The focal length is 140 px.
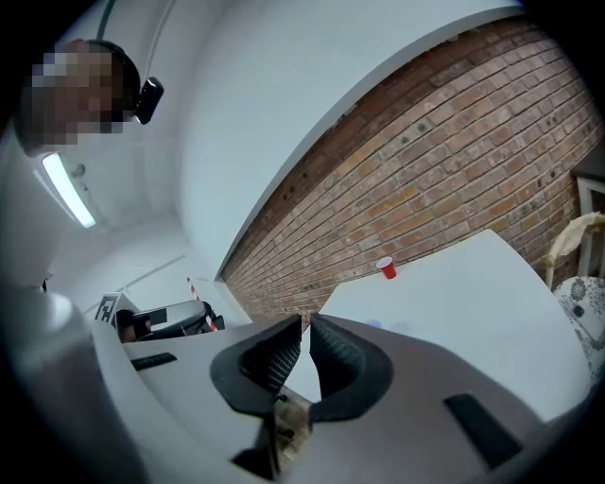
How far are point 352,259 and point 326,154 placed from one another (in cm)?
57.9

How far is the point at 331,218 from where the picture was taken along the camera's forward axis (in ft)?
2.520

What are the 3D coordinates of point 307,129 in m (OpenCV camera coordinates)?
(0.012, -0.466, 0.498)

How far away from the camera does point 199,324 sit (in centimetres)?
14.7

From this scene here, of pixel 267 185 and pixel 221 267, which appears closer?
pixel 267 185

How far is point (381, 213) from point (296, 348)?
26.07 inches

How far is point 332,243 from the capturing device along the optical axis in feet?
2.700

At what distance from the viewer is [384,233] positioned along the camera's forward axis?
633 mm

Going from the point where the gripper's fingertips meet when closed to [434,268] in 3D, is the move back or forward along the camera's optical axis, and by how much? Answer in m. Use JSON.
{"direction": "forward", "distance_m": 0.331}

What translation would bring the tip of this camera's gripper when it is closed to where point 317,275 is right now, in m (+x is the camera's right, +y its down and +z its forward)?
(0.096, 0.187, 0.891)

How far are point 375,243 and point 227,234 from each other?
1243mm

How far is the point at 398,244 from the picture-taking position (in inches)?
23.97

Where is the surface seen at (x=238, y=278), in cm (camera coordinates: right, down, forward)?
(-96.8, 53.6, 194.8)

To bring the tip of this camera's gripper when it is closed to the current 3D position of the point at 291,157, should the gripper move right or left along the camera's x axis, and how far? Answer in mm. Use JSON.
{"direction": "left", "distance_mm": 55}

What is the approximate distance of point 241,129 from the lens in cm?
68.0

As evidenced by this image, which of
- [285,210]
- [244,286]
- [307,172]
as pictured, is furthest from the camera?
[244,286]

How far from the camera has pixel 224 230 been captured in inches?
49.54

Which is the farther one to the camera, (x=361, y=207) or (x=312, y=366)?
(x=361, y=207)

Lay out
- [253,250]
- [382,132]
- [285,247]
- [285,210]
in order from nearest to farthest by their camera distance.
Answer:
[382,132]
[285,210]
[285,247]
[253,250]

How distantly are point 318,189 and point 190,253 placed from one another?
304.1 centimetres

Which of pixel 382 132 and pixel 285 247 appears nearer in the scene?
pixel 382 132

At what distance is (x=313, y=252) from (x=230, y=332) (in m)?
0.873

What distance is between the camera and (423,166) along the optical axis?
432mm

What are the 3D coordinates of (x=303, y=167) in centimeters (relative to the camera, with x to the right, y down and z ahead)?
(-0.4, -41.1, 73.6)

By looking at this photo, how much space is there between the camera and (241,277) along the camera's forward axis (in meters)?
1.869

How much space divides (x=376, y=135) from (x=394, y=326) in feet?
2.377

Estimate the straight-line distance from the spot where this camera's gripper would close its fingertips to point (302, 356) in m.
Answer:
0.538
